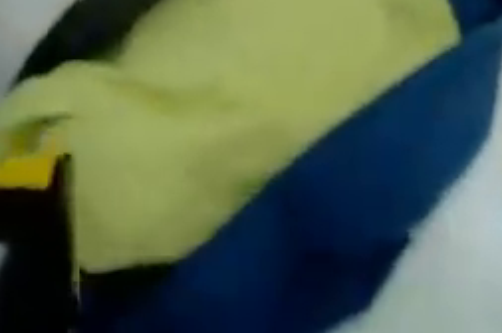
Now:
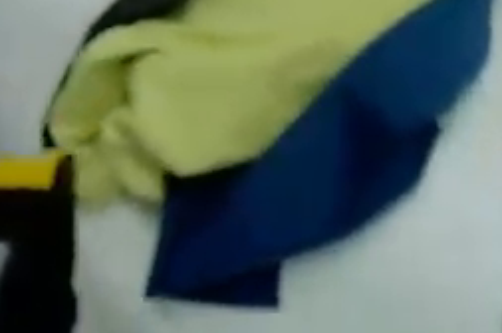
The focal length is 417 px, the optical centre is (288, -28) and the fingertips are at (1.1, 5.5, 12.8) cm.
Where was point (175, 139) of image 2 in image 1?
[93, 225]
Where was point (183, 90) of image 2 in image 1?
[110, 158]
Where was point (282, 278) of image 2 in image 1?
out of view
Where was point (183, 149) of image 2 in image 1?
[102, 238]
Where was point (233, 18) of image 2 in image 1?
[181, 59]
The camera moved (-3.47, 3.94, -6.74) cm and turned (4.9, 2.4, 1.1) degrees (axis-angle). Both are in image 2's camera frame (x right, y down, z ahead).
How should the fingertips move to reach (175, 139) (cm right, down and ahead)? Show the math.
Same point in image 1: (93, 225)
Lens distortion: too large to triangulate
Estimated depth ≈ 18.7 cm
Right of the camera ≈ -5.5 cm
Down from the camera ≈ 8.2 cm
From the fingertips = (right, down, depth) - fingertips = (-5.5, 8.2, 18.7) - (1.1, 5.5, 12.8) = (-6.6, 2.7, 5.9) cm
Would closing now pinch that exact spot? no
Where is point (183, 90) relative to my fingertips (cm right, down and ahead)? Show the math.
Same point in image 1: (110, 158)
Lens distortion: too large to triangulate
Estimated depth ≈ 20.8 cm
Right of the camera ≈ -5.5 cm
Down from the camera ≈ 6.2 cm
From the fingertips = (right, down, depth) - fingertips = (-5.5, 6.2, 20.8) - (1.1, 5.5, 12.8) = (-6.6, 0.7, 8.0) cm
Would closing now pinch that exact spot? no
